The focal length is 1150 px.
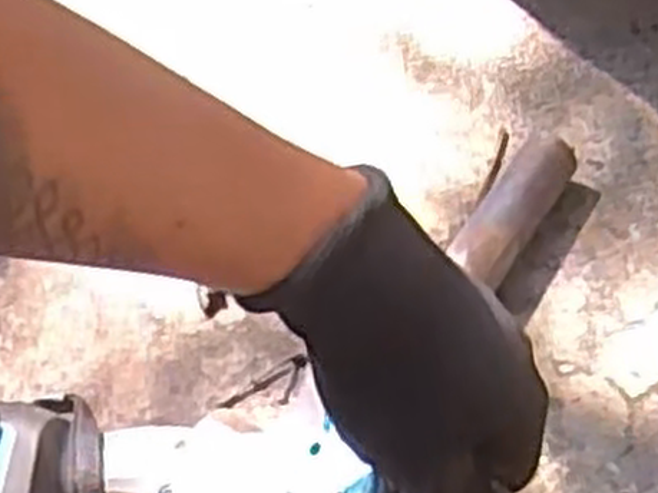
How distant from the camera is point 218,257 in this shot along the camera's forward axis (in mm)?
324

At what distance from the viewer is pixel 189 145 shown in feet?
1.012

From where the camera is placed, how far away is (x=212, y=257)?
0.324 metres

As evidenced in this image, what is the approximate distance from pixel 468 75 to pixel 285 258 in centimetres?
38.2

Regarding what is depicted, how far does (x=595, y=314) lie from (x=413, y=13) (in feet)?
0.757

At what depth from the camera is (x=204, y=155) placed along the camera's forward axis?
0.311 meters

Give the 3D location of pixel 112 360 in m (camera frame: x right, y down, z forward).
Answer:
(-0.111, 0.058, 0.602)

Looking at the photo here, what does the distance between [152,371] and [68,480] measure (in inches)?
4.42

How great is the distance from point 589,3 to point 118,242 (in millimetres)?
469

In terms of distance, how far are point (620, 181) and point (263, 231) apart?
36.6 cm

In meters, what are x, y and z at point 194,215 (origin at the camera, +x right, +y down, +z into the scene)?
(-0.036, -0.008, 0.314)

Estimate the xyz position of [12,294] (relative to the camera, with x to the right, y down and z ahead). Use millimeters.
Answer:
(-167, 25, 624)

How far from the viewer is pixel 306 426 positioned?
0.476 meters

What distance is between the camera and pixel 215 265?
32.7cm

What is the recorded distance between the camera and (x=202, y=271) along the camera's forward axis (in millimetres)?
328

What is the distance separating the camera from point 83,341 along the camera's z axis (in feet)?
1.988

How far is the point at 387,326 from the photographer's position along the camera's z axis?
0.342 m
